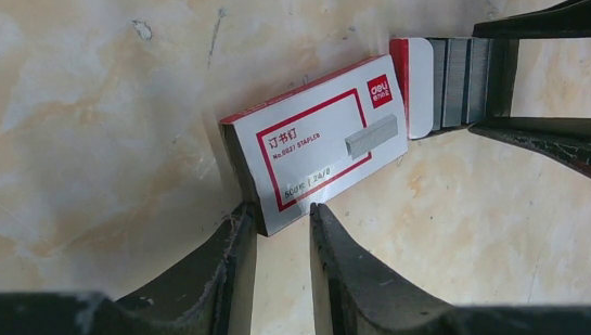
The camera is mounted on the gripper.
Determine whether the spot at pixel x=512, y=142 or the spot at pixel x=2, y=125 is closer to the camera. The spot at pixel x=2, y=125.
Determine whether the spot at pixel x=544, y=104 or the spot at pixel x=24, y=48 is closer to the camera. The spot at pixel x=24, y=48.
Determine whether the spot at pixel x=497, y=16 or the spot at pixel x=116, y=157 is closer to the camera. The spot at pixel x=116, y=157.
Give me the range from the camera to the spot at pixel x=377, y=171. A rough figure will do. 19 centimetres.
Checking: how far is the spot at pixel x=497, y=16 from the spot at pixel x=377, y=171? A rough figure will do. 10 centimetres.
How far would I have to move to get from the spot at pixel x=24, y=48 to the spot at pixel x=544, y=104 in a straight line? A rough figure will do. 26 centimetres.
